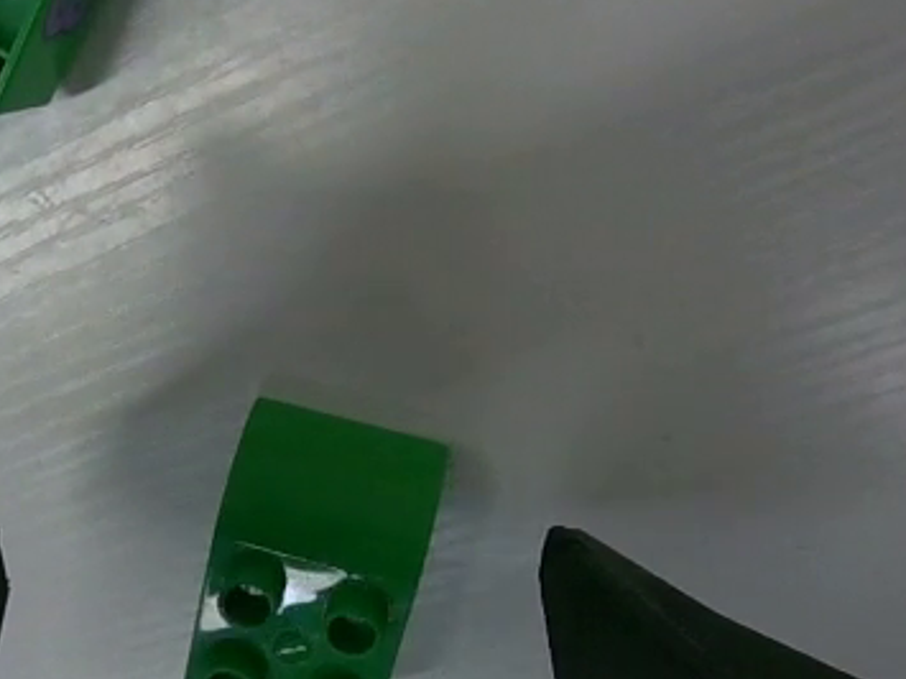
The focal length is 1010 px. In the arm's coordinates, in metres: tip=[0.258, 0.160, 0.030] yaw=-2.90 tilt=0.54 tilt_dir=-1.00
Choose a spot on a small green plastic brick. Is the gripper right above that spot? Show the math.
Small green plastic brick: pixel (327, 511)
Going straight down, the gripper lands at: (270, 553)
Offset right in the picture: about 0.008 m
Offset up in the picture: about 0.005 m
Picture right, in the arm's axes = (cos(yaw), sin(yaw)) = (cos(-2.90), sin(-2.90)) = (-0.971, -0.239)
Picture up, in the arm's axes = (-sin(yaw), cos(yaw)) = (0.239, -0.971)
Move = offset right * picture right + offset up * picture up = 0.008 * (-0.971, -0.239) + 0.005 * (0.239, -0.971) = (-0.007, -0.007) m
New position = tip + move = (0.258, 0.160) + (-0.007, -0.007) = (0.251, 0.153) m
Length of the move = sqrt((-0.007)^2 + (-0.007)^2) = 0.010 m
Lined up (within 0.02 m)? 0.010 < 0.02, so yes
